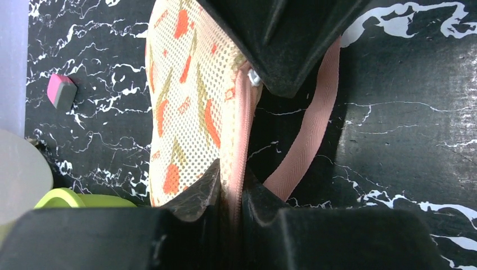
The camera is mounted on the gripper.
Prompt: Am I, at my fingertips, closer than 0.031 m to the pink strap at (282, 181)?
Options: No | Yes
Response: No

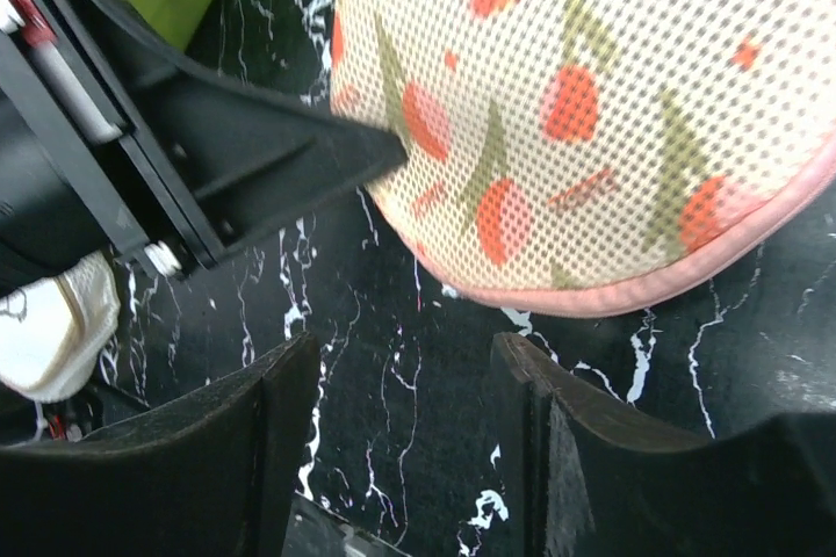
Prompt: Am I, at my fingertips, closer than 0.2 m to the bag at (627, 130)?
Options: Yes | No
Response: Yes

